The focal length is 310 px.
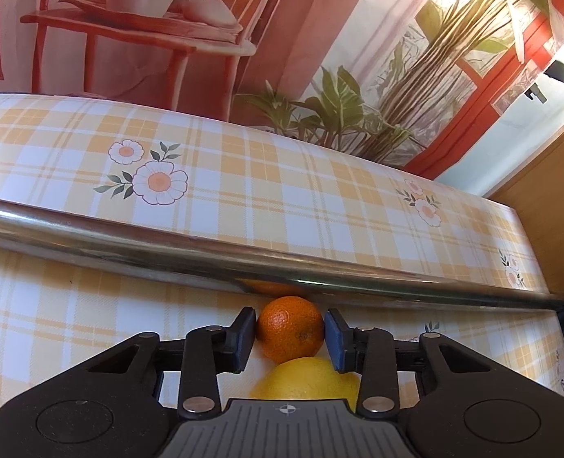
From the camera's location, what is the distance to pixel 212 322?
0.161m

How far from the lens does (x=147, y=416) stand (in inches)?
1.99

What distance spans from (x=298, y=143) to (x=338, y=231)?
10.6 cm

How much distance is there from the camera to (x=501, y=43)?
14.39 inches

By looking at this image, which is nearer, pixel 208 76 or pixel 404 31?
pixel 404 31

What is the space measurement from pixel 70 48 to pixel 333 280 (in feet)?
1.962

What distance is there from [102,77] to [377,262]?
566mm

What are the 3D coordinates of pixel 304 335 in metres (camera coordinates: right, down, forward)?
(0.011, 0.053, 0.145)

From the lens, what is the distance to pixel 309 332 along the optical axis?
14.6 cm

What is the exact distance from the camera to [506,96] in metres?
0.457

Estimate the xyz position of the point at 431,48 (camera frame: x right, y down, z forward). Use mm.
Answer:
(254, -314, 411)

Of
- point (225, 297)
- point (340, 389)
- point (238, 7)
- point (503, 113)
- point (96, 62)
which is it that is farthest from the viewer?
point (503, 113)

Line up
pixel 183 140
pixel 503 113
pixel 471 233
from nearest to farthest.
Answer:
1. pixel 183 140
2. pixel 471 233
3. pixel 503 113

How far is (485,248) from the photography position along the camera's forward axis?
328 millimetres

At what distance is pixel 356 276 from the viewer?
0.182m

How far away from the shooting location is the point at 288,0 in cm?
37.5

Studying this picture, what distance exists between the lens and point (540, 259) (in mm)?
455

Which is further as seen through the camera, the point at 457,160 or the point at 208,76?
the point at 457,160

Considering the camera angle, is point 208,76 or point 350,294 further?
point 208,76

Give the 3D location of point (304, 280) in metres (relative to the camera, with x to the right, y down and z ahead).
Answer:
(0.013, 0.029, 0.169)

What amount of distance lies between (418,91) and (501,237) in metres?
0.303

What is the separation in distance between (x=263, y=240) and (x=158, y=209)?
73 mm

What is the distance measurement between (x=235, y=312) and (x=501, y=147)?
1.015 meters
